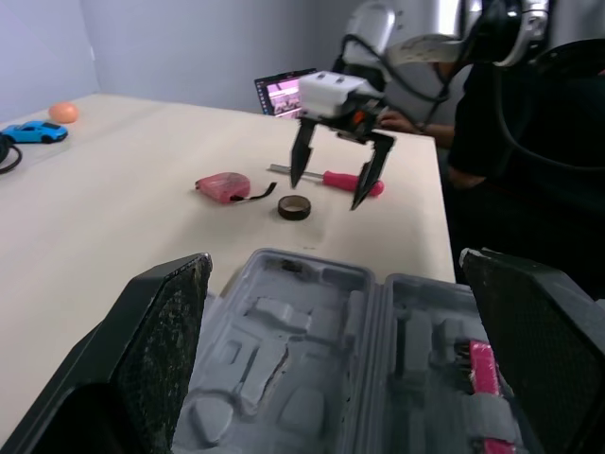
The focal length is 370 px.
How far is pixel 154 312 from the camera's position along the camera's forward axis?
0.216 ft

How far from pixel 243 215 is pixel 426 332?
0.825 ft

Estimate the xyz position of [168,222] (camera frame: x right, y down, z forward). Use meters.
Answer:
(-0.155, -0.001, 0.432)

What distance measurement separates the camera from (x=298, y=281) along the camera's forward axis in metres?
0.342

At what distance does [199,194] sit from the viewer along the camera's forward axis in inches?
19.36

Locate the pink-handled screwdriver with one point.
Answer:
(346, 179)

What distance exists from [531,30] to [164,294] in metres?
0.362

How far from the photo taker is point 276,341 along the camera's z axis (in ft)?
0.924

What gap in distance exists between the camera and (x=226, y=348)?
0.900 ft

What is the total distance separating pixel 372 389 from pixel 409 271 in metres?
0.156

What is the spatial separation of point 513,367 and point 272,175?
48.8 centimetres

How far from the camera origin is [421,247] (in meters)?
0.413

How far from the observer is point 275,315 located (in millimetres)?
300

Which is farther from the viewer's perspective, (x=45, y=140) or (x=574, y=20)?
(x=45, y=140)

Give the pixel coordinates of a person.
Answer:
[538, 141]

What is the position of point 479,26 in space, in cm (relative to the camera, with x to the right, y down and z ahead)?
(14.6, -16.3, 30.9)

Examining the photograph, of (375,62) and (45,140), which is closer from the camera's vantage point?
(375,62)

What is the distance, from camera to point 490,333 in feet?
0.292

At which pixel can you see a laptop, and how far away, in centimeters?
(285,94), 109.8 centimeters

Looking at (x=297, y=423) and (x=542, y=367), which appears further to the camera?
(x=297, y=423)
